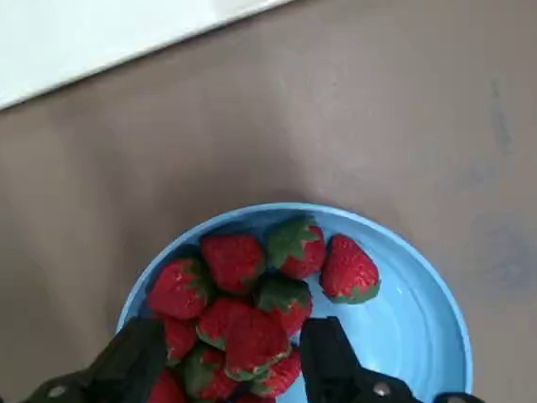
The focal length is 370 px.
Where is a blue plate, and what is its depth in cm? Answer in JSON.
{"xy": [406, 333], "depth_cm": 21.4}
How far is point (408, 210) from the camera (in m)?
0.209
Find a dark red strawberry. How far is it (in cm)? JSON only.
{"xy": [349, 281], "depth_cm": 18.5}
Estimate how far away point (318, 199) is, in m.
0.210
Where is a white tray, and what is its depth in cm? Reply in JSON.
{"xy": [27, 38], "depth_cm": 20.1}
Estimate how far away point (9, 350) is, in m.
0.235
